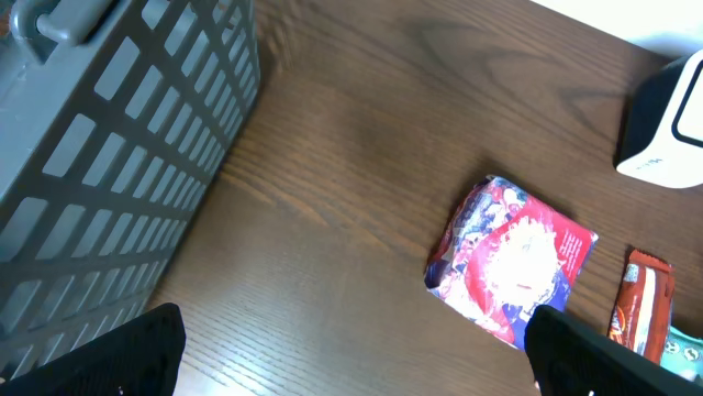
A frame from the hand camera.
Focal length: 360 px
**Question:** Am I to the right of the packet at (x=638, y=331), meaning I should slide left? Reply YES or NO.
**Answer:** NO.

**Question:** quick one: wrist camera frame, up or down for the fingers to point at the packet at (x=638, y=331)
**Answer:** Down.

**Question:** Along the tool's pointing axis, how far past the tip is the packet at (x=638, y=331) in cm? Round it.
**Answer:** About 20 centimetres.

